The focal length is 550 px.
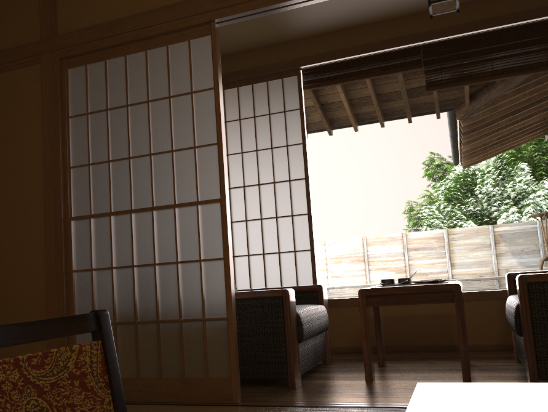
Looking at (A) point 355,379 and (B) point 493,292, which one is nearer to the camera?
(A) point 355,379

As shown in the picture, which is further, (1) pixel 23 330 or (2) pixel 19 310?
(2) pixel 19 310

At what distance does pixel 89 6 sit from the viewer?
3.13 m

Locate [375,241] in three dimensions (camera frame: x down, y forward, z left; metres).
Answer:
(0.66, 10.19, -1.89)

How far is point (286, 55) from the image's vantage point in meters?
4.52

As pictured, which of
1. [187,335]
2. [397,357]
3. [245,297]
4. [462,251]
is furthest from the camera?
[462,251]

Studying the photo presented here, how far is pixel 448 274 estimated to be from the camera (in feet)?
31.7

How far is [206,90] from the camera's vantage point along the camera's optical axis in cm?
285

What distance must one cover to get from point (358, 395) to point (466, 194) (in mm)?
12777

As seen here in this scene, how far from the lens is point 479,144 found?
744 cm

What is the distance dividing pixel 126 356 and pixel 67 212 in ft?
10.5

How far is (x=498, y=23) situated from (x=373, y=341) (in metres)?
2.48

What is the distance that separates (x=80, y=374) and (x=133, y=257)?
6.05 feet

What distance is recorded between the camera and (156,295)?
2821 mm

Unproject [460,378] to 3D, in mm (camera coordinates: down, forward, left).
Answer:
(909, 2875, -986)

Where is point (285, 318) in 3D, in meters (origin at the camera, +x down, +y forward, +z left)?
(0.60, 2.92, -0.06)

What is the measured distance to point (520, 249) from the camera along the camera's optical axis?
937 centimetres

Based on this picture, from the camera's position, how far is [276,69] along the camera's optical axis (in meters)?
4.53

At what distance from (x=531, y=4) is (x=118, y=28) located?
287cm

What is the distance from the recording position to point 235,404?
259 centimetres

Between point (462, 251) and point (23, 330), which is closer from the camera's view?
point (23, 330)

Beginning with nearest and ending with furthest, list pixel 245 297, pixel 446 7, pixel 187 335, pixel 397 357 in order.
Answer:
1. pixel 245 297
2. pixel 446 7
3. pixel 397 357
4. pixel 187 335

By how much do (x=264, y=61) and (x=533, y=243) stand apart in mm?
6775
